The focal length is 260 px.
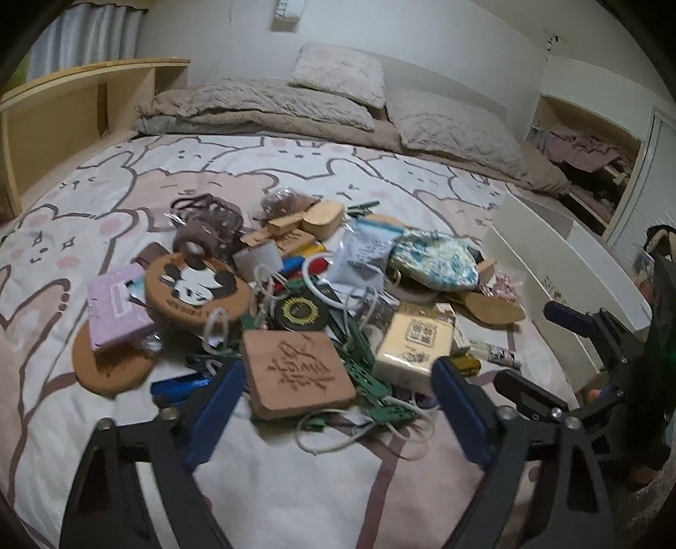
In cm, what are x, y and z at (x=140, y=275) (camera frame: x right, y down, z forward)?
(-16.9, -1.2, 18.0)

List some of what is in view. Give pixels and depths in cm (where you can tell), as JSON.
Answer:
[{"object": "folded quilt", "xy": [262, 106], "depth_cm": 65.4}, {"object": "carved wooden coaster", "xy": [301, 373], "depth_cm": 17.0}, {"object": "bear-print sheet", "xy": [296, 486], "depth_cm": 12.9}, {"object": "cream tissue pack", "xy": [413, 342], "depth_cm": 18.7}, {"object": "white container", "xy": [562, 270]}, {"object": "blue floral pouch", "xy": [435, 260], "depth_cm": 27.6}]

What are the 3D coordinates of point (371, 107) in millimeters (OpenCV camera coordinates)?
(141, -721, 837)

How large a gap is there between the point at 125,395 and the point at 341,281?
234 mm

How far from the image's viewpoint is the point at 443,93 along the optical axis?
970 mm

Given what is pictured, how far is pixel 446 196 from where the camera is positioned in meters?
0.557

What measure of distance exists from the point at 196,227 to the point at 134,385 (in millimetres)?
153

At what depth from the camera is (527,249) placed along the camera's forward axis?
30.5 cm

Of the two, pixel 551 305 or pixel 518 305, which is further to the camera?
pixel 518 305

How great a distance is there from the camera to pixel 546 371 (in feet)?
0.731

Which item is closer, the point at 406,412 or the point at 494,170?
the point at 406,412

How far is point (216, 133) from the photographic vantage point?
66.4 cm

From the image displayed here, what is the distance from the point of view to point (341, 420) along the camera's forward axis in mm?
172

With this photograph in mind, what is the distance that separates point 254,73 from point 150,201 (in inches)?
39.12

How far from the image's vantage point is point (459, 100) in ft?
3.070

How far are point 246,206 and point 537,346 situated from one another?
0.461 m

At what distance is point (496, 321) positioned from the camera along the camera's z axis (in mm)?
262

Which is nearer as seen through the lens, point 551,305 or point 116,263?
point 551,305
